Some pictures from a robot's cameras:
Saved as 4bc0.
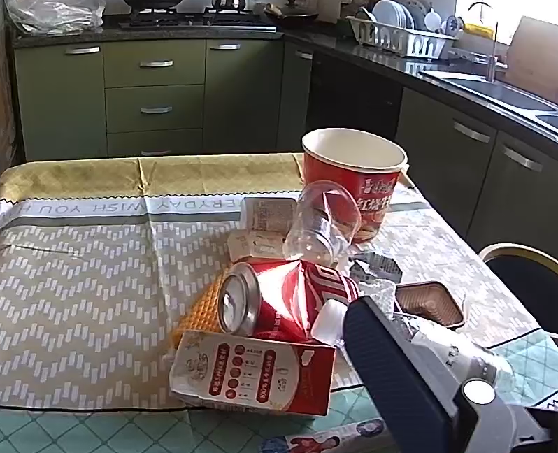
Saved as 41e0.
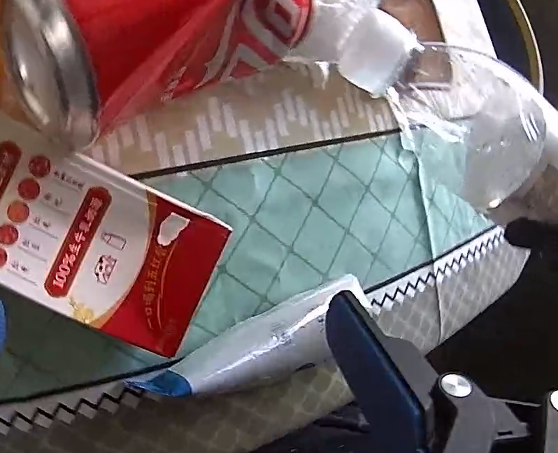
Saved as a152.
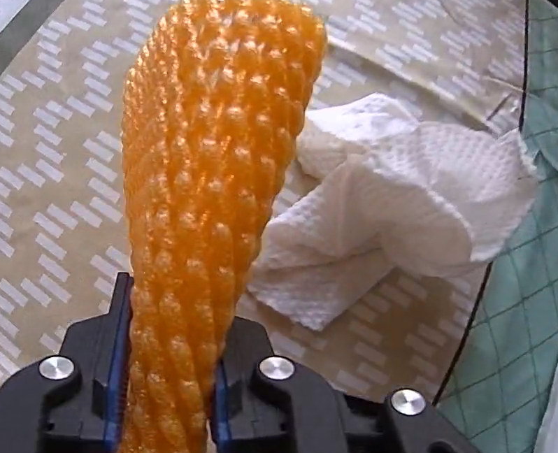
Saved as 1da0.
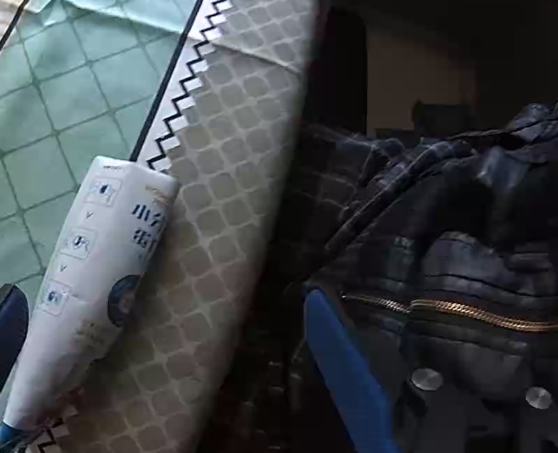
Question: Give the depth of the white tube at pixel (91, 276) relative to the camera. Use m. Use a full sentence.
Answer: The range from the camera to the white tube at pixel (91, 276) is 0.13 metres.

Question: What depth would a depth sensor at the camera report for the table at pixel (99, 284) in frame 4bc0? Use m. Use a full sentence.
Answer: The estimated depth of the table at pixel (99, 284) in frame 4bc0 from the camera is 0.41 metres.

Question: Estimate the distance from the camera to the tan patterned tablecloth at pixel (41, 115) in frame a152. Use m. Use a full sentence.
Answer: The range from the camera to the tan patterned tablecloth at pixel (41, 115) in frame a152 is 0.18 metres.

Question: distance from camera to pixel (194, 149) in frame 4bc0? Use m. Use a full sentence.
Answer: Pixel (194, 149) in frame 4bc0 is at a depth of 2.06 metres.

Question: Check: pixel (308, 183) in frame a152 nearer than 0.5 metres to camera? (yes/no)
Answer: Yes

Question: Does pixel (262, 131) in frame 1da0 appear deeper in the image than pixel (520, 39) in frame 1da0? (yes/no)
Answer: No

